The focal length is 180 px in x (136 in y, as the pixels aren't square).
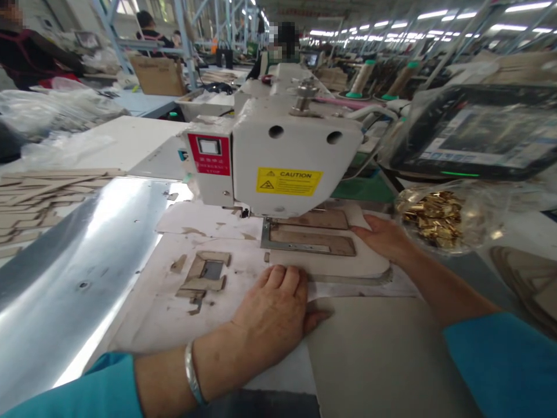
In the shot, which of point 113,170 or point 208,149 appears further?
point 113,170

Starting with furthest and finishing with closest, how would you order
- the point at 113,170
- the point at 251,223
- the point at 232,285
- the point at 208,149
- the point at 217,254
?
the point at 113,170, the point at 251,223, the point at 217,254, the point at 232,285, the point at 208,149

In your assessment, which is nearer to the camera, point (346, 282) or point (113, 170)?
point (346, 282)

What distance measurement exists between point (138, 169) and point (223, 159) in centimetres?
46.1

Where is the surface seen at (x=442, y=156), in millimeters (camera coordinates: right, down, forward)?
(240, -104, 310)

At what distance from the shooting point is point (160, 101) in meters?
1.213

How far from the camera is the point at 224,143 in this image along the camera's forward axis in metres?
0.159

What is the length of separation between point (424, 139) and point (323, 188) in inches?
7.67

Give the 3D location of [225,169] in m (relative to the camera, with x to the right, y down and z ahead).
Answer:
(-0.055, -0.055, 0.185)

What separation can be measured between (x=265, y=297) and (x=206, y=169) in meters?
0.209

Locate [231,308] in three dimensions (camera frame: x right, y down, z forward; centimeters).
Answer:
(-6.5, 18.1, 24.5)

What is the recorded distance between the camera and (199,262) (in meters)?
0.286

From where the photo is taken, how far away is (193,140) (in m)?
0.156

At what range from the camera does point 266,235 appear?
322 millimetres

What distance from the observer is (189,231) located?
0.327 metres

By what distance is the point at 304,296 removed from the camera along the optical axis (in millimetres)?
242

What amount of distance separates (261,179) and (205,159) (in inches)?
2.42

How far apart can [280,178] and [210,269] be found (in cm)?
22.1

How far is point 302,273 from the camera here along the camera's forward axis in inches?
11.10

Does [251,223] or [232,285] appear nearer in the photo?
[232,285]

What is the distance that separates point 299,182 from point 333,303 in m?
0.237

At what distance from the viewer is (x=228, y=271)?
28.3 centimetres

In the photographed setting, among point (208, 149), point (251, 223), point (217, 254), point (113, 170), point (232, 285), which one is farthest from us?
point (113, 170)
